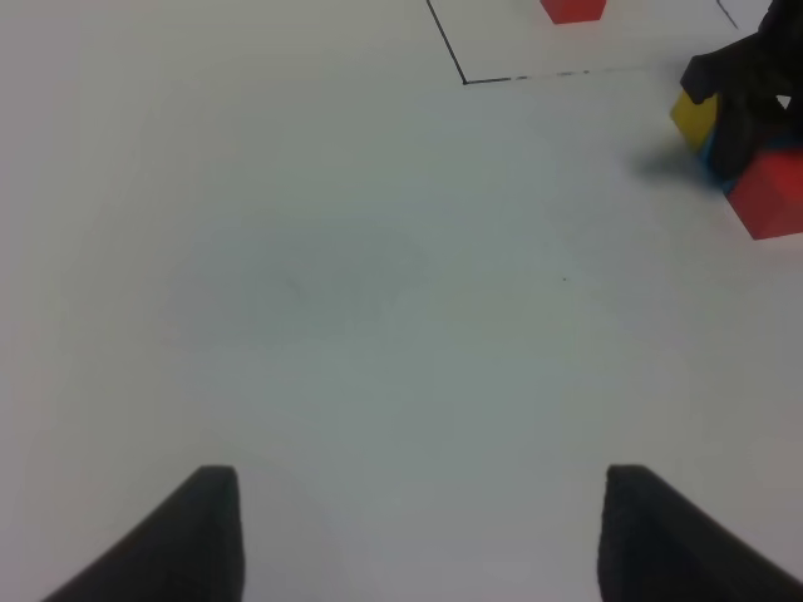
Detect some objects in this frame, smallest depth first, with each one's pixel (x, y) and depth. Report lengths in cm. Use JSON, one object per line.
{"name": "red cube", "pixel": [767, 198], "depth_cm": 44.8}
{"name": "yellow cube", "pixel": [695, 123], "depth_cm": 49.4}

